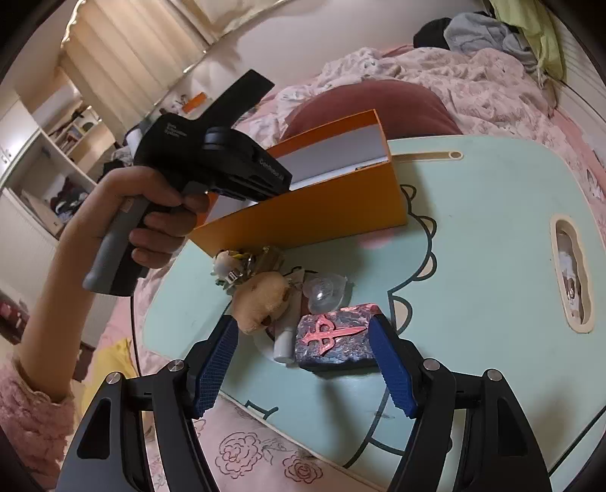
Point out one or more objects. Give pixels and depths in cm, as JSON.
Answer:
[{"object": "tan plush toy", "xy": [261, 299], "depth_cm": 16.7}, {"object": "small white tube", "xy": [284, 343], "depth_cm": 16.5}, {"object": "red cross", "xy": [333, 337], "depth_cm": 13.9}, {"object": "pale green counter", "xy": [474, 235], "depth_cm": 15.4}]

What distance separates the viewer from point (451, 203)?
181 millimetres

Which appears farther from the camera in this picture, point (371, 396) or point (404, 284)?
point (404, 284)

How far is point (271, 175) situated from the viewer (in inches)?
6.34

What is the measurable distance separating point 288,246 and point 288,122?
42.2 cm

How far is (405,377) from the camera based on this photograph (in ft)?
0.222

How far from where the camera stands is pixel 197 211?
0.512ft

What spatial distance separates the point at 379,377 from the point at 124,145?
2512 millimetres

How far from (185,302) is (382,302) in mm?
263

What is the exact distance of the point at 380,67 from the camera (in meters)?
0.563

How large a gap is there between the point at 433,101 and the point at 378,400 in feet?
1.250

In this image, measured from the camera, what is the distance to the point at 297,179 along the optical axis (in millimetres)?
310

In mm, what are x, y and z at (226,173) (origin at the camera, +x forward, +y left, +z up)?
(152, 55, 59)

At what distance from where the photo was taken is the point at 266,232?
227mm

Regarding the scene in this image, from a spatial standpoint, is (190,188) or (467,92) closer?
(190,188)

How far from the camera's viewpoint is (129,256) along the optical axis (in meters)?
0.125

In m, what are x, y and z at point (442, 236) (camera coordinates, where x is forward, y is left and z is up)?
(0.169, -0.116, 0.017)

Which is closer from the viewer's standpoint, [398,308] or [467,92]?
[398,308]
